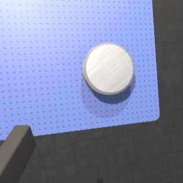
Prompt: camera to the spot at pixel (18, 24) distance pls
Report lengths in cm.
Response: 32.5 centimeters.

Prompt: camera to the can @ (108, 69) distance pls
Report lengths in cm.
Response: 30.4 centimeters.

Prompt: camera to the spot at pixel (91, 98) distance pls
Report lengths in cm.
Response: 33.7 centimeters.

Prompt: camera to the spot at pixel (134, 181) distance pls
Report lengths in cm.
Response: 34.5 centimeters.

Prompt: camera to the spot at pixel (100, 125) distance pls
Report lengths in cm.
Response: 33.8 centimeters.

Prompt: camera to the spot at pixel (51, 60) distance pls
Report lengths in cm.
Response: 33.0 centimeters.

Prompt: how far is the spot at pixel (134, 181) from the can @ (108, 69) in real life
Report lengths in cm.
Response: 21.7 centimeters.

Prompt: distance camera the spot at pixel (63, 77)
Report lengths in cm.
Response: 33.2 centimeters.

